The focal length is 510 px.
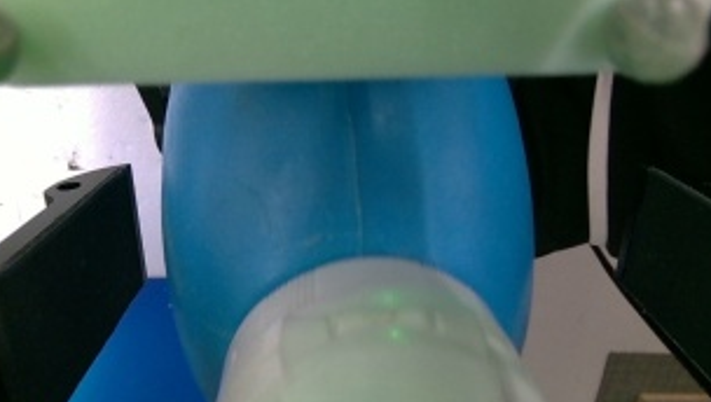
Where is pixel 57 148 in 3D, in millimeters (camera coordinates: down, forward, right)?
(-33, 308, -187)

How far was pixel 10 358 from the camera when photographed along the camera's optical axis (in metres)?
0.063

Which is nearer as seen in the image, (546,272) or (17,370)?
(17,370)

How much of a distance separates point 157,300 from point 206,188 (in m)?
0.274

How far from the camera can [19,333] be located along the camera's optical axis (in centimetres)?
6.5

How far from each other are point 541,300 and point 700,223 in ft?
3.995

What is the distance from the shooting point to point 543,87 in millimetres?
399

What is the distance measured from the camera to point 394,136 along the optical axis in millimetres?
73

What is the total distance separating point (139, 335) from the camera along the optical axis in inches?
11.40

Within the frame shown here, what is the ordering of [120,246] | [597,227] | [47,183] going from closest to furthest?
[120,246] < [47,183] < [597,227]

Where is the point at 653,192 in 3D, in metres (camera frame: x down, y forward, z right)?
(-0.002, 0.090, 0.052)

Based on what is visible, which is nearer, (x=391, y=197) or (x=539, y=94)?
(x=391, y=197)

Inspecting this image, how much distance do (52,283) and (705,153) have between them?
38.1cm

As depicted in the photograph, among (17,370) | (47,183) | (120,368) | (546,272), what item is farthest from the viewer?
(546,272)

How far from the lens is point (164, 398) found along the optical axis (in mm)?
246

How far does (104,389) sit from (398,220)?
0.778 ft

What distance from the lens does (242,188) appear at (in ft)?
0.247

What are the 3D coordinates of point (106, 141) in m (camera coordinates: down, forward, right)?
(-0.037, 0.310, -0.156)

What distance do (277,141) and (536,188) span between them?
38.7 centimetres

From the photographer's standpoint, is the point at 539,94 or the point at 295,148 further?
the point at 539,94

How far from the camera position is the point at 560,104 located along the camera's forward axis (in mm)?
399

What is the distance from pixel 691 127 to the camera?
0.336 m

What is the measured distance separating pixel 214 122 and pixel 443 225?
0.038 meters
